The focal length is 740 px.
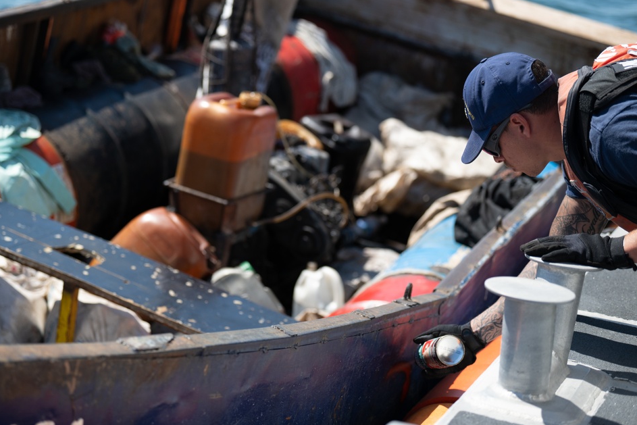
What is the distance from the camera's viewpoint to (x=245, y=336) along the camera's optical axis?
2.23m

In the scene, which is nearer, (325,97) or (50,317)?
(50,317)

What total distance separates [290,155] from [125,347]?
13.1 ft

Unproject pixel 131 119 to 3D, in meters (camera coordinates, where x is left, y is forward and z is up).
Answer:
(1.42, 5.61, 0.70)

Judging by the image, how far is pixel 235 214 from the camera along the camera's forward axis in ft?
16.0

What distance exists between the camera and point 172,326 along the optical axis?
307cm

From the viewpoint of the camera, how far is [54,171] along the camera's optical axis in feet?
15.9

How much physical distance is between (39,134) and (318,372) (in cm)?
317

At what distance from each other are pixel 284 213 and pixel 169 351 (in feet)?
10.8

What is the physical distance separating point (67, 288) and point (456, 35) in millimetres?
5984

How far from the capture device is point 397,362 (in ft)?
9.41

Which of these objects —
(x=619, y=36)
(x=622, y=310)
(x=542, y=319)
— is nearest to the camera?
(x=542, y=319)

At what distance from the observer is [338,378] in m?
2.60

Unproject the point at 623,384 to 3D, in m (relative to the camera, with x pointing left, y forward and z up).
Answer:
(-0.95, 2.32, -0.54)

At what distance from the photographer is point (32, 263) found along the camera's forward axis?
127 inches

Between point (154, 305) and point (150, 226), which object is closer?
point (154, 305)

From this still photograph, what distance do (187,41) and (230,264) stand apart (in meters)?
3.34

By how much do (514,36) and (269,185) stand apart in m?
3.88

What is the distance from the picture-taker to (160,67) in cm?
635

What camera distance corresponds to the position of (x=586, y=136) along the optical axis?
2284 mm

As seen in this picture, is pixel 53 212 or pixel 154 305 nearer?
pixel 154 305

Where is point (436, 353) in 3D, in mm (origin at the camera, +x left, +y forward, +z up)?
(-400, 2526, -481)

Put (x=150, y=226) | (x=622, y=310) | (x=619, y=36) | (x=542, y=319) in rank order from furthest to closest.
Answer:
(x=619, y=36) > (x=150, y=226) > (x=622, y=310) > (x=542, y=319)
